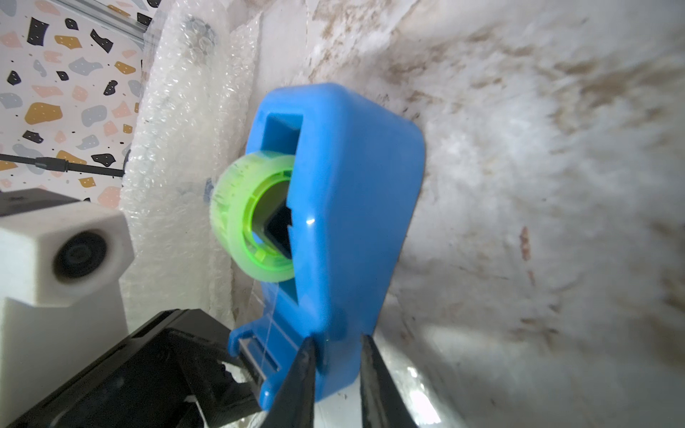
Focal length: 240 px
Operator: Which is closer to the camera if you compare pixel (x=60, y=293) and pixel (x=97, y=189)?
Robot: Pixel (x=60, y=293), it seems.
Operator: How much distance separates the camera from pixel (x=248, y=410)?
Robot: Roughly 5.2 inches.
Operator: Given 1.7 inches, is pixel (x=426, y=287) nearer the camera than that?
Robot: no
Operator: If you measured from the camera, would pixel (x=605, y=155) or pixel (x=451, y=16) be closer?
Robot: Going with pixel (x=605, y=155).
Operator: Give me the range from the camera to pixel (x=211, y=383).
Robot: 5.3 inches or so.
